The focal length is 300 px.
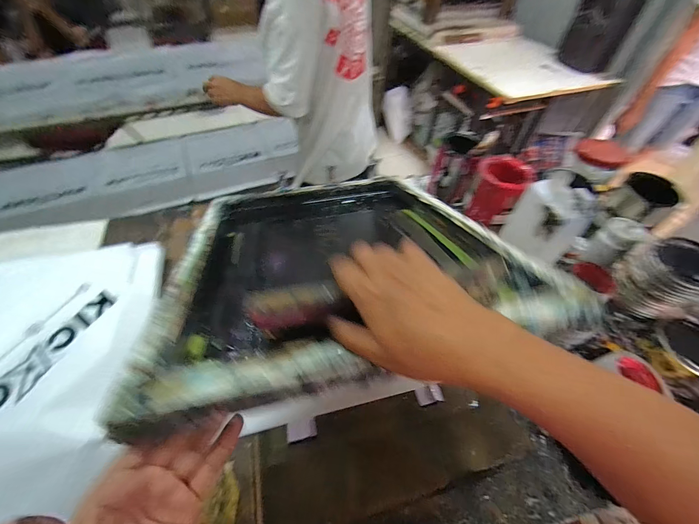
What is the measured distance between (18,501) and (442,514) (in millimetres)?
545

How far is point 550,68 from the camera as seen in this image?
1.634 meters

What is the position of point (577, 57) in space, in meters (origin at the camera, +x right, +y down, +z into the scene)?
(1.190, -1.068, 1.561)

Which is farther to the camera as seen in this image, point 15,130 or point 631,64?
point 631,64

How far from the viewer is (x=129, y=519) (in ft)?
0.684

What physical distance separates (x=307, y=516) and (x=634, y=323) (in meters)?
0.637

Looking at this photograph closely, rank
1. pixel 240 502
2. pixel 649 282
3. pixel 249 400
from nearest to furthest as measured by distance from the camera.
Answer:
pixel 249 400
pixel 240 502
pixel 649 282

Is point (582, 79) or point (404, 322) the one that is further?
point (582, 79)

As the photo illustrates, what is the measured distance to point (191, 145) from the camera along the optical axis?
1.440 meters

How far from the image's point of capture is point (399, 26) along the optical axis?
1.873 meters

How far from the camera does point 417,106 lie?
2.342m

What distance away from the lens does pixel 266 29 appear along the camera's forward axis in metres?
0.707

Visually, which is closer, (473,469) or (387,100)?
(473,469)

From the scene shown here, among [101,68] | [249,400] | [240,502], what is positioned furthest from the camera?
[101,68]

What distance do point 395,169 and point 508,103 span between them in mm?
1133

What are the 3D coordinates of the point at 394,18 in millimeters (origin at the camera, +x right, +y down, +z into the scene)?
(276, -1510, 1853)

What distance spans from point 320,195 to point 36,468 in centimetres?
65.1

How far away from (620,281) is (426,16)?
6.523 ft

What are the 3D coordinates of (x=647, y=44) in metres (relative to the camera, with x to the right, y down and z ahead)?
(1.388, -1.013, 1.396)

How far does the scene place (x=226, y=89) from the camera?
929 millimetres

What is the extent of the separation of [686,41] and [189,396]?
209.4cm

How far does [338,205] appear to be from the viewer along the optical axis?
2.447 ft

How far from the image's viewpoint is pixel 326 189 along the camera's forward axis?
0.741 metres
